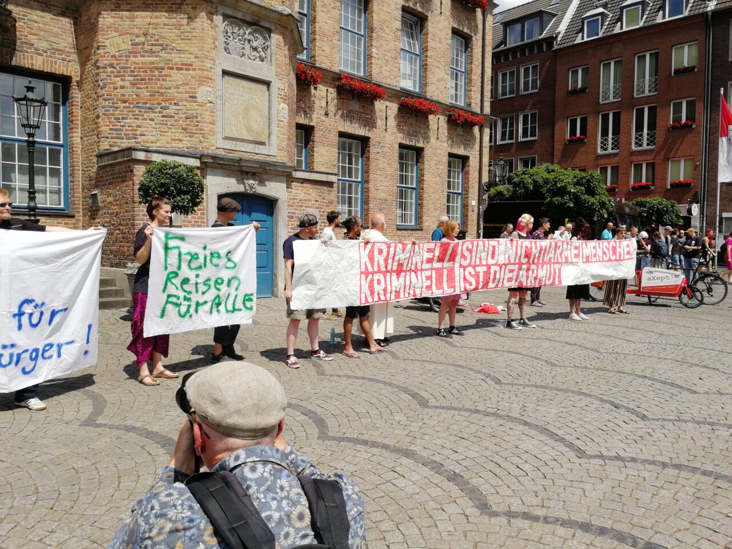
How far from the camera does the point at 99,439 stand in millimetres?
4547

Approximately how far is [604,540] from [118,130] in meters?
11.9

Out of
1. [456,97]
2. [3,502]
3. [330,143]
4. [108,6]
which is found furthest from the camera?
[456,97]

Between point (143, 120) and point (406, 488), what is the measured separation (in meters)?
10.7

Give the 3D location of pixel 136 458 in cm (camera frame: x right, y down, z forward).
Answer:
(-162, 130, 415)

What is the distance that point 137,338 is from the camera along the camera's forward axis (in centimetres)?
626

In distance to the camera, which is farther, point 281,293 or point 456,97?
point 456,97

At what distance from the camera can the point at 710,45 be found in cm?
3219

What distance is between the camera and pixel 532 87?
40.5 m

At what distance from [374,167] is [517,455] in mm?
14548

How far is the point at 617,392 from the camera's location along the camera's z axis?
19.7 feet

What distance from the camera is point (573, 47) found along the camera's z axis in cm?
3766

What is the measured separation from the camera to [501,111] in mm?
42469

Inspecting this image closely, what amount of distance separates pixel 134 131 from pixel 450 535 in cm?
1124

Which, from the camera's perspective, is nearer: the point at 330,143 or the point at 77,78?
the point at 77,78

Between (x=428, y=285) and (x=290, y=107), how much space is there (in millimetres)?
7300

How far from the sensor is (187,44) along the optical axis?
12102mm

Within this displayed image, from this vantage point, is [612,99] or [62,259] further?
[612,99]

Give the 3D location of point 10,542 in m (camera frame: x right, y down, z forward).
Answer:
(-1.85, 1.39, 3.05)

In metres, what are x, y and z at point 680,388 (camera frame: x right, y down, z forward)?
(3.32, 1.20, 6.18)

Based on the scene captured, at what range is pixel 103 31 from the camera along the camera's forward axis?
39.4 feet

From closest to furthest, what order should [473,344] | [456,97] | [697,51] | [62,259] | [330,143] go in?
[62,259]
[473,344]
[330,143]
[456,97]
[697,51]

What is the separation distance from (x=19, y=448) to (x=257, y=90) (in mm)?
10342
